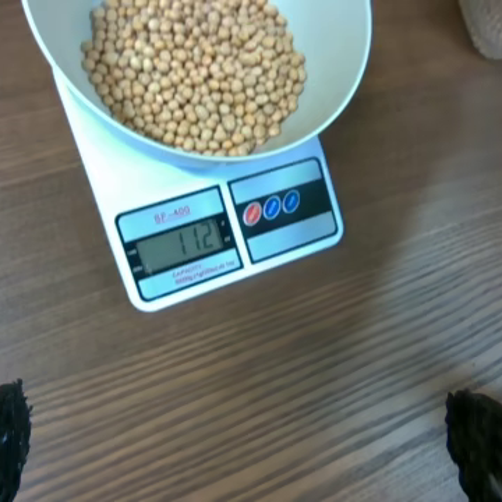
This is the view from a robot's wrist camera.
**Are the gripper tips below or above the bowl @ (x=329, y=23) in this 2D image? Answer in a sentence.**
In the 2D image, the gripper tips are below the bowl @ (x=329, y=23).

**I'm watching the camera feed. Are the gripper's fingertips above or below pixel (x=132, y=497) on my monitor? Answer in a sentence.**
The gripper's fingertips appear above pixel (x=132, y=497) in the photo.

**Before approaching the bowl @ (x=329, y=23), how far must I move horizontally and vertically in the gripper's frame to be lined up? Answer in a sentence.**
In the gripper's own frame, pointing the fingers straight at the bowl @ (x=329, y=23) calls for a shift of 4.6 cm right and 7.6 cm up.

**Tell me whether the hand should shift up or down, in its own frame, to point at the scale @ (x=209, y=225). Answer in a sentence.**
In the gripper's frame, pointing straight at the scale @ (x=209, y=225) requires the gripper to move down.

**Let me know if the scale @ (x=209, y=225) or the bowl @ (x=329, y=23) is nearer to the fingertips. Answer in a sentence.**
Considering the scale and the bowl @ (x=329, y=23), the one nearest the gripper tips turns out to be the scale.

